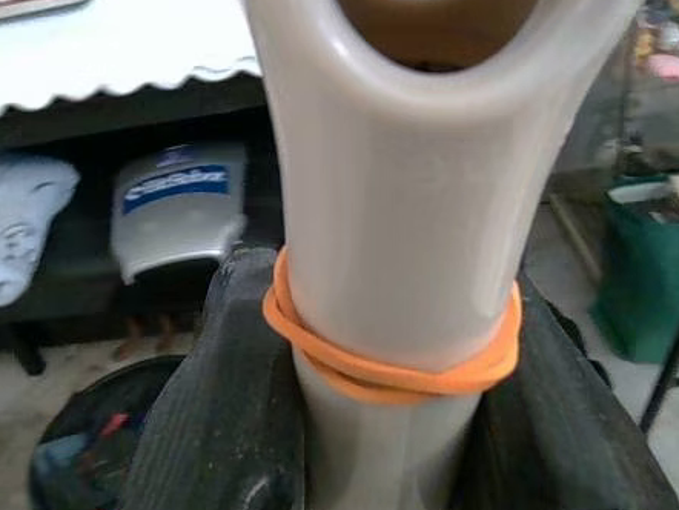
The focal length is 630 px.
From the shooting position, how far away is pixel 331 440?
0.221 feet

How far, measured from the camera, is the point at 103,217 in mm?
823

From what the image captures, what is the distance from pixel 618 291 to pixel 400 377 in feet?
3.42

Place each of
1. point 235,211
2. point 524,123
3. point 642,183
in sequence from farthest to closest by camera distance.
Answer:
point 642,183 > point 235,211 > point 524,123

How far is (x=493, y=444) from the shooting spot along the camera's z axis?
6.1cm

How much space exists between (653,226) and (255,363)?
3.128 feet

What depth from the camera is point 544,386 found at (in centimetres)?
6.2

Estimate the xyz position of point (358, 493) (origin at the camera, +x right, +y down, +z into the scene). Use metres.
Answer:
(0.002, 0.027, 0.072)

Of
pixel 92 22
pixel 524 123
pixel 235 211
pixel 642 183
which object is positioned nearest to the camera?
pixel 524 123

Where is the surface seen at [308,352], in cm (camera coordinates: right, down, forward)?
(-0.3, 0.9, 6.1)

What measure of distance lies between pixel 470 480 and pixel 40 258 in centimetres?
81.8

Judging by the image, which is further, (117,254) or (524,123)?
(117,254)

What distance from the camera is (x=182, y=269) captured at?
28.67 inches

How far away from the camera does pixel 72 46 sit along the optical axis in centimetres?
66.0

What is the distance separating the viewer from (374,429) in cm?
6.3

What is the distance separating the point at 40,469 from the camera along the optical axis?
0.75m

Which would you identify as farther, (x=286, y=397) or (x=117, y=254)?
(x=117, y=254)

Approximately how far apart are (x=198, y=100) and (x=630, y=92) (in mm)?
688

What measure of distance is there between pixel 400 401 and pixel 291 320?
1.3cm

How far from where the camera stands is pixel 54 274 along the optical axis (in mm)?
773

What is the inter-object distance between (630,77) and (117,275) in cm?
81.5

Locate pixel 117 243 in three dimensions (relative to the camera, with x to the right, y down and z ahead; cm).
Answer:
(-27.2, -1.4, 75.6)

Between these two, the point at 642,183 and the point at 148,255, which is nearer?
the point at 148,255
